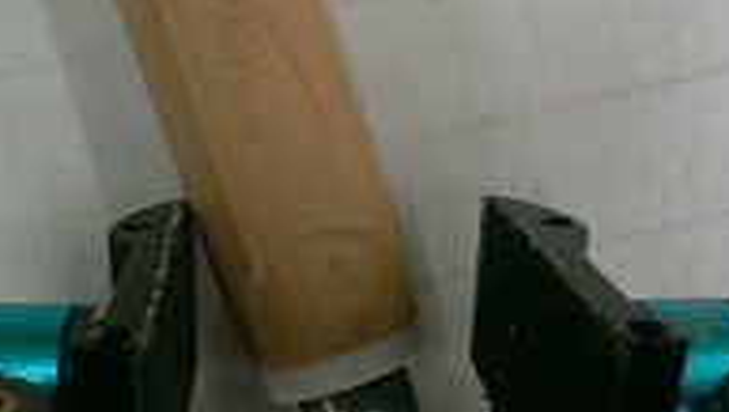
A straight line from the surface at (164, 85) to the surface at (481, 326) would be 4.6 centimeters long.
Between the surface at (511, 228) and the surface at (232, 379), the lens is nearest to the surface at (511, 228).
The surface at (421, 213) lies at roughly 11.4 centimeters from the camera.
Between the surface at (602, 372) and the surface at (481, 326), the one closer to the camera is the surface at (602, 372).
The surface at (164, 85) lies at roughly 9.5 centimeters from the camera.
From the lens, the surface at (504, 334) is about 8.9 centimeters away.
